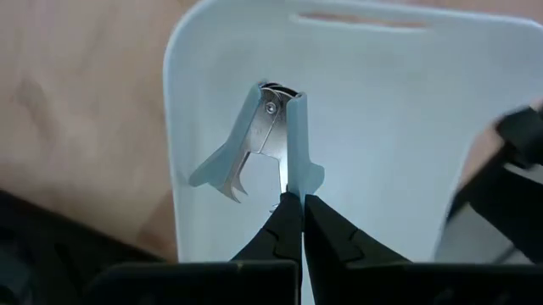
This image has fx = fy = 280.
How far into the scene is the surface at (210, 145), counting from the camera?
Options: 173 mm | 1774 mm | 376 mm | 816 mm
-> 173 mm
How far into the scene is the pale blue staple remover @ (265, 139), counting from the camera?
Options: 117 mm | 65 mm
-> 117 mm
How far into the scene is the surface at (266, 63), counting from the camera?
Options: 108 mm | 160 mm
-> 160 mm
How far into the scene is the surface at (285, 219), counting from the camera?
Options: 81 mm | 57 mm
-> 81 mm
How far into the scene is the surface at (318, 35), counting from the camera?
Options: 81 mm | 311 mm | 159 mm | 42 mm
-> 159 mm
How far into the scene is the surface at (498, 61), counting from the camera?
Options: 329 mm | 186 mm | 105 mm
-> 186 mm
